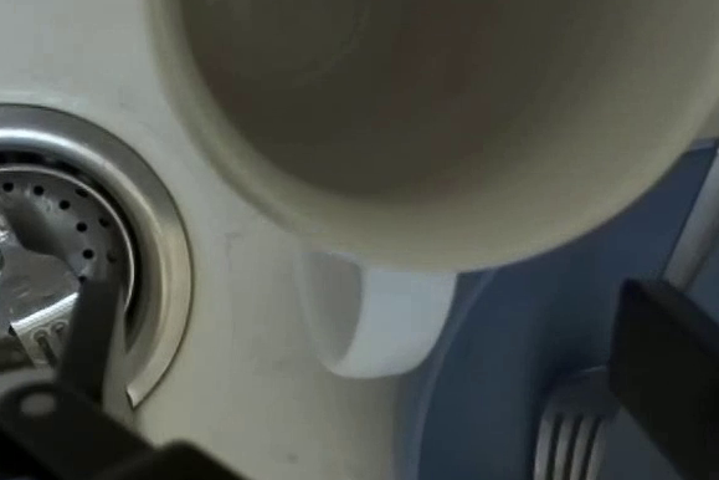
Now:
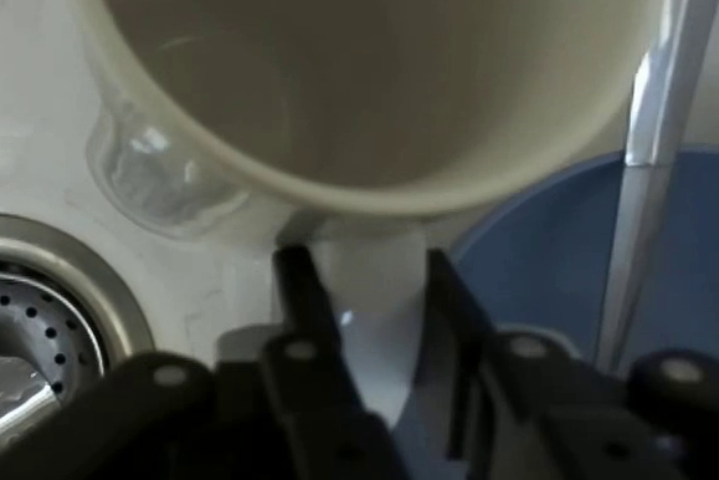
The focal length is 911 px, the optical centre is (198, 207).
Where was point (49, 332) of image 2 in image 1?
[79, 226]
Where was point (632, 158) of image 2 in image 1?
out of view
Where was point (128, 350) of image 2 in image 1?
[159, 257]
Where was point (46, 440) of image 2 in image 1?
on the gripper
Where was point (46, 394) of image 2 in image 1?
[78, 295]
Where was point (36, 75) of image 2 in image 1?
out of view
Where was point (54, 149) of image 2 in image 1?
[110, 47]
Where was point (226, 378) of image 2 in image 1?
on the gripper
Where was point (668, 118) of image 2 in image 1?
out of view
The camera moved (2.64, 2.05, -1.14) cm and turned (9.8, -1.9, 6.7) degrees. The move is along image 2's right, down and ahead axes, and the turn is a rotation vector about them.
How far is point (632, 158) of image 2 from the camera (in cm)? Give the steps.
Match in image 1: out of view, so can't triangulate
Estimated depth ≈ 23.2 cm
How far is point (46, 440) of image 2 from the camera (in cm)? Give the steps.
Match in image 1: it moves with the camera, so can't triangulate
Estimated depth ≈ 10.7 cm
